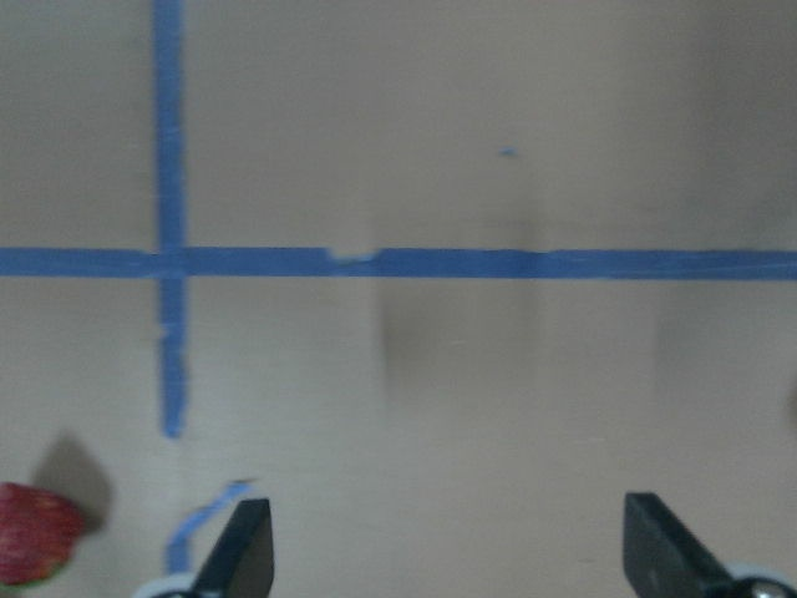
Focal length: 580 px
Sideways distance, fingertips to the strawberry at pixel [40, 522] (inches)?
5.1 inches to the left, roughly.
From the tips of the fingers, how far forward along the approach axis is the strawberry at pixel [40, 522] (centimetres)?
2.4 centimetres along the approach axis.
